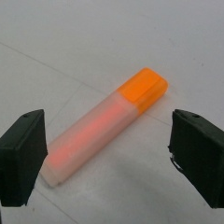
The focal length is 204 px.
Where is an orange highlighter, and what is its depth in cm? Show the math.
Pixel: (104, 123)
Opposite edges: (42, 175), (158, 74)
Apparent span = √((158 - 42)² + (175 - 74)²) = 154 px
Actual span ≈ 11.3 cm
Distance = focal length × actual span / apparent span = 204 × 11.3 / 154 = 15.0 cm
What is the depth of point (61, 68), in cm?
19.5
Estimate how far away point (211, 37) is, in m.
0.196
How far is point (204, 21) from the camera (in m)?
0.206
